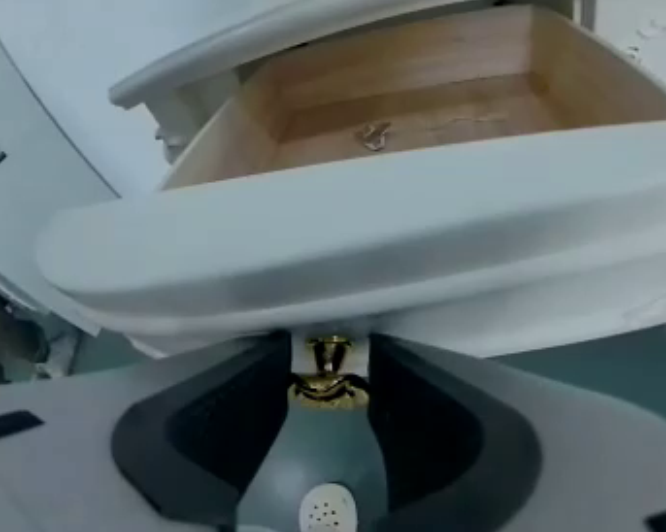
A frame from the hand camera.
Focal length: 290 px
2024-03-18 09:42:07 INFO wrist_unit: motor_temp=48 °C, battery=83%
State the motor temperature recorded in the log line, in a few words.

48 °C

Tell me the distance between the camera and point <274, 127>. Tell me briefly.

Maybe 29.4 centimetres.

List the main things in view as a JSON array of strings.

["open drawer", "gold knob", "gripper jaws", "small object inside the drawer", "white object with small holes"]

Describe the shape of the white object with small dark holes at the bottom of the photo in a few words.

A rounded oval

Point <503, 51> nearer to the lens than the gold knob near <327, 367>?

No

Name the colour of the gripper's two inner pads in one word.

Black

